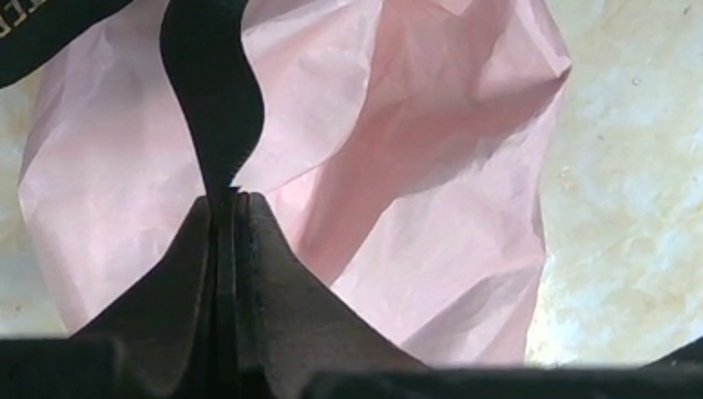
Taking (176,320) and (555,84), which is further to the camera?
(555,84)

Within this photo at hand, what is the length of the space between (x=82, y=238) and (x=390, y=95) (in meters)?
0.083

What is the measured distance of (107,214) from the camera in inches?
6.79

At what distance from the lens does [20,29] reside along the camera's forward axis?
0.495 feet

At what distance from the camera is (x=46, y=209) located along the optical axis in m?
0.167

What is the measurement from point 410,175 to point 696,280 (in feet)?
0.642

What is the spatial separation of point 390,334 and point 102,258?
3.42 inches

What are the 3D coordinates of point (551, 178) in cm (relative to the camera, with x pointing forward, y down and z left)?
(29.5, -0.8, -7.0)

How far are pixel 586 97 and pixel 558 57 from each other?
0.101 m

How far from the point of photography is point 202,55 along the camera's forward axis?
5.76 inches

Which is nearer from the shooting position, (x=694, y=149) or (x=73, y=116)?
(x=73, y=116)

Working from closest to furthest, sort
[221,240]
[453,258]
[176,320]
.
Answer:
[176,320] < [221,240] < [453,258]

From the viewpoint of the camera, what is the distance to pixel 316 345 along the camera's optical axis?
0.081 meters

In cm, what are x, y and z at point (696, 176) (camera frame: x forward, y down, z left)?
(32.0, -1.0, -12.9)

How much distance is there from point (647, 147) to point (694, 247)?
0.058 meters

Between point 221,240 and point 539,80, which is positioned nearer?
point 221,240

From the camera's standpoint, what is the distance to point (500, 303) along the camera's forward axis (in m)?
0.228

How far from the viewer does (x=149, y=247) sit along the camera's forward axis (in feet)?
0.596

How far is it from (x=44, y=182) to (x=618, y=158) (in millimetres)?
213

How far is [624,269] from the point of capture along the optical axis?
0.330 meters

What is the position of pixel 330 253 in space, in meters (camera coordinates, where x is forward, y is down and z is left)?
(0.209, 0.014, 0.006)

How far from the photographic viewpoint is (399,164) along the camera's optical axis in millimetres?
203

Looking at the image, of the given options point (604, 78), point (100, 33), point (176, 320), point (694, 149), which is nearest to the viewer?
point (176, 320)
